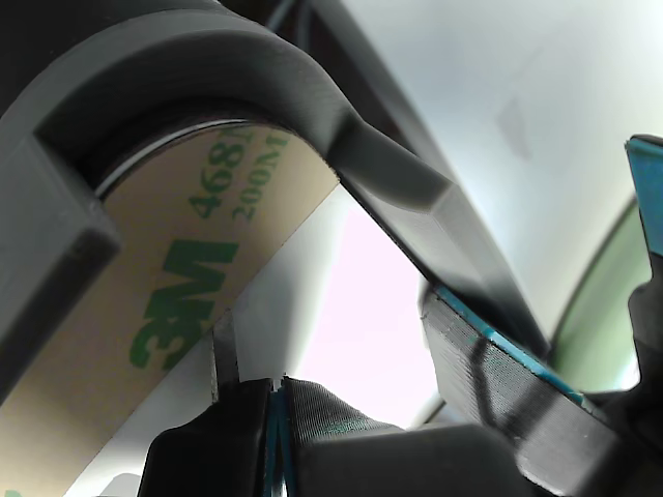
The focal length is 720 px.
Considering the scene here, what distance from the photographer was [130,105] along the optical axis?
85 mm

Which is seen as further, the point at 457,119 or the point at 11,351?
the point at 457,119

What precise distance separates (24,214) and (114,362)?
3.5 cm

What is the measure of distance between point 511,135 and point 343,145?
0.24m

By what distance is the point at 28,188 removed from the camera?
0.235ft

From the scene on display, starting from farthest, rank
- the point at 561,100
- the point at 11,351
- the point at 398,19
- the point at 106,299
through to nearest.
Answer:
1. the point at 561,100
2. the point at 398,19
3. the point at 106,299
4. the point at 11,351

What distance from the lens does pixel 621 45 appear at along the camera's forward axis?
35.2 centimetres

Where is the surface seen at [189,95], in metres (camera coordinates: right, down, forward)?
(-0.020, -0.022, 0.090)

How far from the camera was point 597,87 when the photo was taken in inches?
14.23

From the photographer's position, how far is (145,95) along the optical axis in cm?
8.5

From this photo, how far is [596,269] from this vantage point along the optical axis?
0.52 metres

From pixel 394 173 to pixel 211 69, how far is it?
0.109 feet

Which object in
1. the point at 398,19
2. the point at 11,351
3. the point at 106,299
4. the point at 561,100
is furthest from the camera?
the point at 561,100

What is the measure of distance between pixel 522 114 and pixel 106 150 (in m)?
0.28

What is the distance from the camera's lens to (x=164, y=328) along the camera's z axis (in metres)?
0.10

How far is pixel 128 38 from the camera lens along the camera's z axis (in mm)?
83

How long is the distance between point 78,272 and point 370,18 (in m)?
0.19

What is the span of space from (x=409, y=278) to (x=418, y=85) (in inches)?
5.80

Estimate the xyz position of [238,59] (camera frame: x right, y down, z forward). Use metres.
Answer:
(-0.014, -0.027, 0.091)

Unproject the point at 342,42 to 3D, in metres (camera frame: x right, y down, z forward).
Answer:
(0.000, -0.075, 0.232)

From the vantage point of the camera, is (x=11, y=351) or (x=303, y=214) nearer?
(x=11, y=351)

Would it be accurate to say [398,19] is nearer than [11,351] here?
No

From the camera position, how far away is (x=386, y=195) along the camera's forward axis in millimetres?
109
